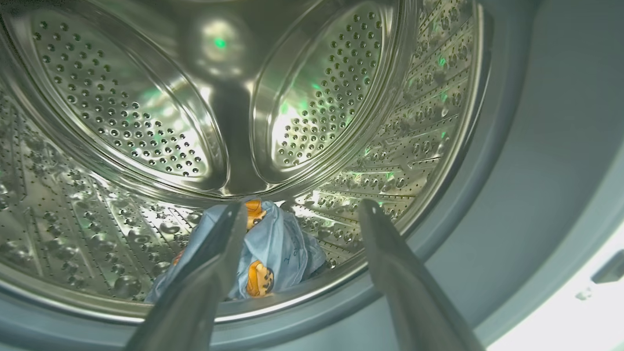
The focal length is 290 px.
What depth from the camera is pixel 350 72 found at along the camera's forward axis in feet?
1.38

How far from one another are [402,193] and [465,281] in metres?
0.21

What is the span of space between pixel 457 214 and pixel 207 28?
1.136 ft

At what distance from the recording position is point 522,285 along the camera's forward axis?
129mm

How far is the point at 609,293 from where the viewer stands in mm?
139

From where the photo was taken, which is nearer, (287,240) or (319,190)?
(287,240)

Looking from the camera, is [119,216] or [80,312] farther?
[119,216]

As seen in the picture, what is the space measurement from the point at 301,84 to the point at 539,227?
1.157 feet

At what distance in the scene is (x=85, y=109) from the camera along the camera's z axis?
14.60 inches

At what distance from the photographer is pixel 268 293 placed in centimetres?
26.6

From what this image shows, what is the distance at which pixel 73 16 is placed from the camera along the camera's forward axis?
311 mm

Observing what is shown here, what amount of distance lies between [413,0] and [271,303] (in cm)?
39.0

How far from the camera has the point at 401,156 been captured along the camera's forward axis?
38.8 cm

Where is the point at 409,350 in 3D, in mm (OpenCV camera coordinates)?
(21, 38, 64)

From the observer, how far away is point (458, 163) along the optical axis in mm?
179

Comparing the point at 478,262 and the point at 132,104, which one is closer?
the point at 478,262

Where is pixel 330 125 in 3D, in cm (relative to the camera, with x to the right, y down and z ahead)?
(3.0, -8.3, 46.3)
